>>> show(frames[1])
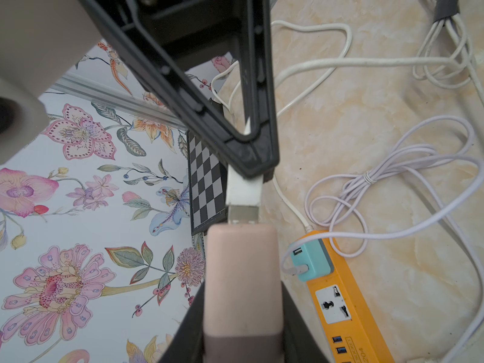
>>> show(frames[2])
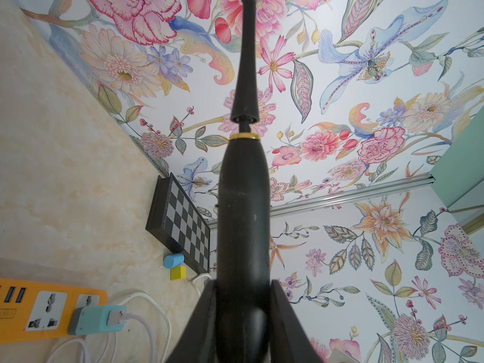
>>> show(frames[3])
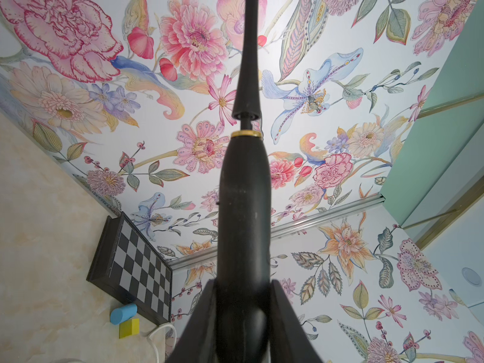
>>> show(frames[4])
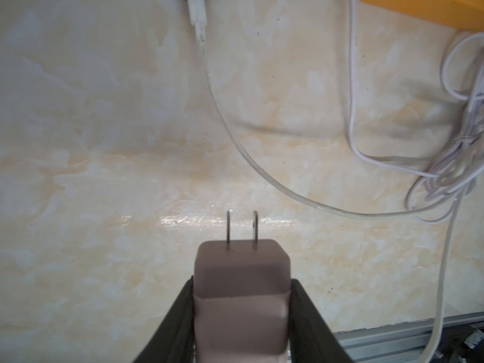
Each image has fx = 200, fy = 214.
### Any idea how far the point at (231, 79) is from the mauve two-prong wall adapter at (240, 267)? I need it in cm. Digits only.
13.0

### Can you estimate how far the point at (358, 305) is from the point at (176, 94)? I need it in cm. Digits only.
31.7

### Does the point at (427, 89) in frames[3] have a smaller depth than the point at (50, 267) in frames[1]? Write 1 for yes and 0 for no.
0

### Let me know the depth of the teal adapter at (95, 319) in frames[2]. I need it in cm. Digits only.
24.1

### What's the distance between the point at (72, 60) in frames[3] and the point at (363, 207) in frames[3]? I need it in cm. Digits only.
102.3

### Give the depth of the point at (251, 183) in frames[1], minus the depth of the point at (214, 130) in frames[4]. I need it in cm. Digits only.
-9.1

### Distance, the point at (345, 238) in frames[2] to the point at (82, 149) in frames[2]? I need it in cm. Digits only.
84.5

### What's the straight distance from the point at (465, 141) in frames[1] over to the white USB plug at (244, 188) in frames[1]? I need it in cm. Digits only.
25.0

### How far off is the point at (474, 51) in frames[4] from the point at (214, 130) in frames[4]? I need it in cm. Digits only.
27.5

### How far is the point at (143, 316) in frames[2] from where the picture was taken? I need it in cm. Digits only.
40.9

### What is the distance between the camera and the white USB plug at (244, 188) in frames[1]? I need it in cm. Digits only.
7.3

